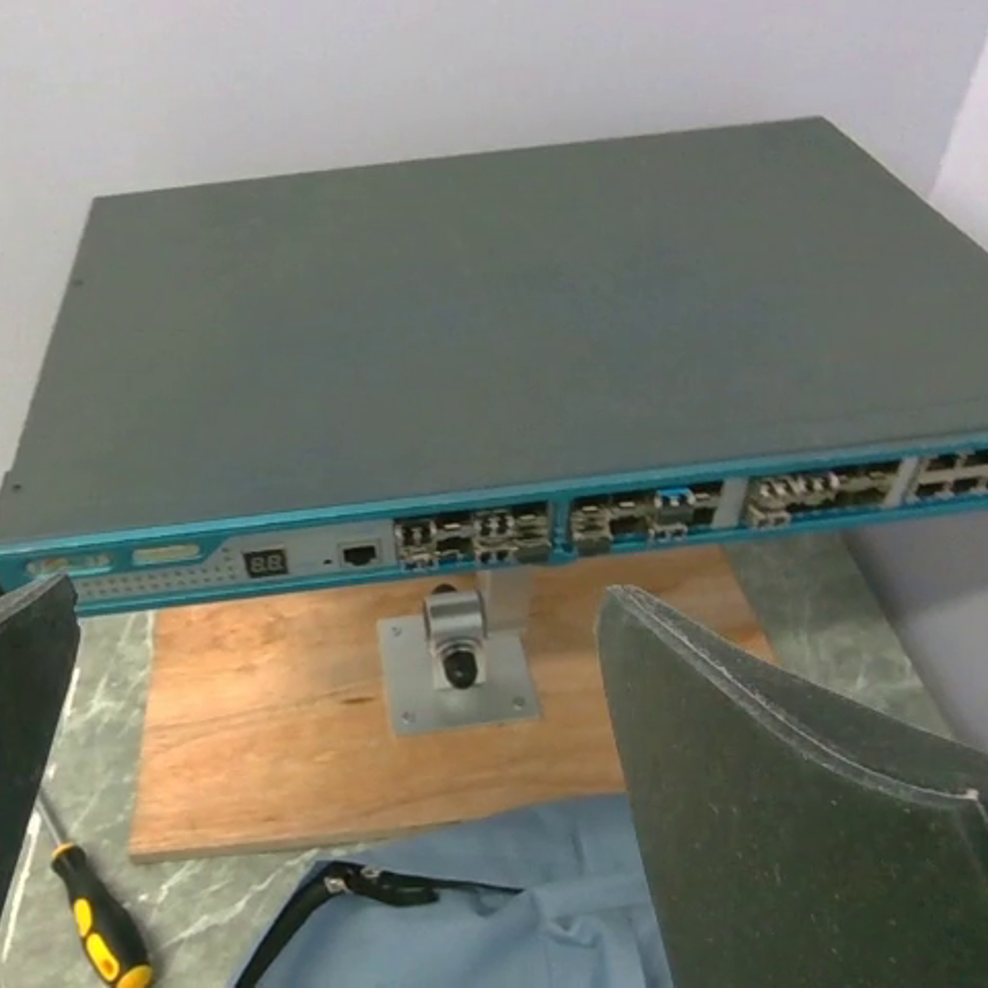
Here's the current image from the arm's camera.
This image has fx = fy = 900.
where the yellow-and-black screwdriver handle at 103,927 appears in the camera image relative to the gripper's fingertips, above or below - below
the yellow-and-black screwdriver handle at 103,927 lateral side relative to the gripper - left
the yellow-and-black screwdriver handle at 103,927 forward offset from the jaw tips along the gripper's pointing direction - 5 centimeters
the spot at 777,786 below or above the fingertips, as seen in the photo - below
